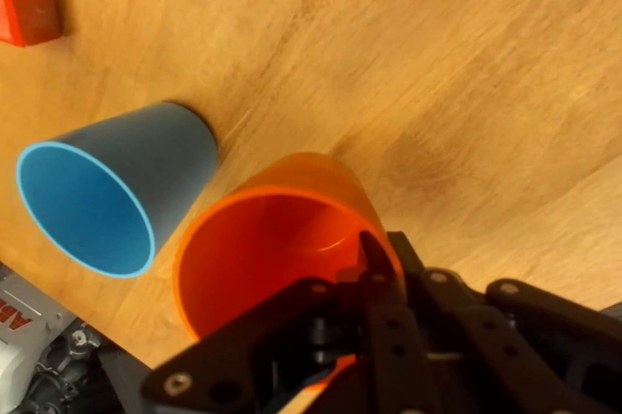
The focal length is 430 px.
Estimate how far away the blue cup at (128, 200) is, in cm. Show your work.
Physical span ≈ 7.4 cm
Edges: (102, 121), (150, 266)
Span in pixels = √((150 − 102)² + (266 − 121)²) = 153 px
Depth = focal length × physical span ÷ span in pixels = 430 × 7.4 ÷ 153 = 20.8 cm
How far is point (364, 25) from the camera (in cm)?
19.2
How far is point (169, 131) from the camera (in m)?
0.223
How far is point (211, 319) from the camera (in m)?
0.160
